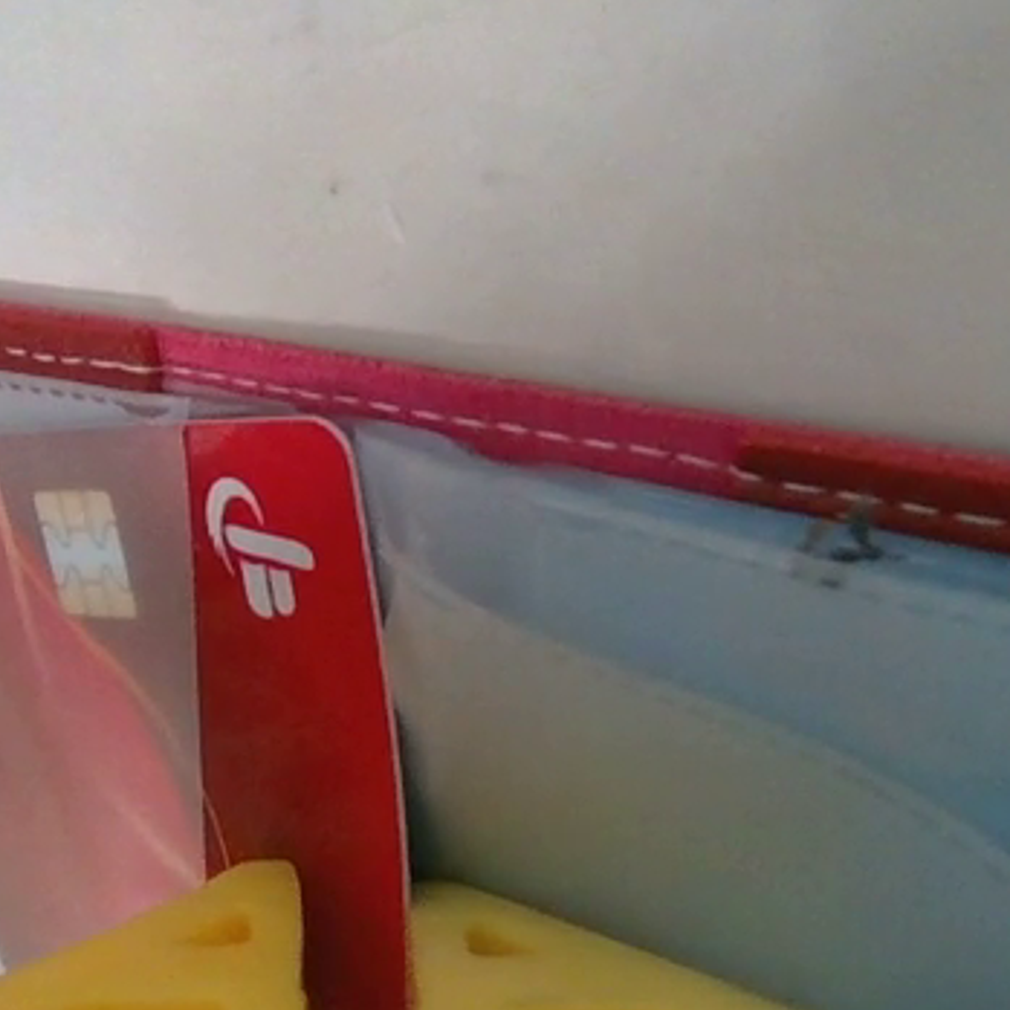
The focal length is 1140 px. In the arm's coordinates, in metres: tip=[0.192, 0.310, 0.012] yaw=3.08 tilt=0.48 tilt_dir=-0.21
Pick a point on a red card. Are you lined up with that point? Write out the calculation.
Red card: at (287, 701)
Spot straight below the gripper: (369, 930)
Error right in the image ≈ -0.005 m
Error up in the image ≈ 0.022 m
Image right, in the arm's axes = (cos(yaw), sin(yaw)) = (cos(3.08), sin(3.08)) = (-0.998, 0.062)
Image up, in the arm's axes = (-sin(yaw), cos(yaw)) = (-0.062, -0.998)
Move = error right × image right + error up × image up = -0.005 × (-0.998, 0.062) + 0.022 × (-0.062, -0.998) = (0.004, -0.022) m
Goal = tip + move = (0.192, 0.310) + (0.004, -0.022) = (0.196, 0.288) m
Length of the move = √(0.004² + (-0.022)²) = 0.022 m
Lined up (within 0.02 m)? 0.022 ≥ 0.02, so no
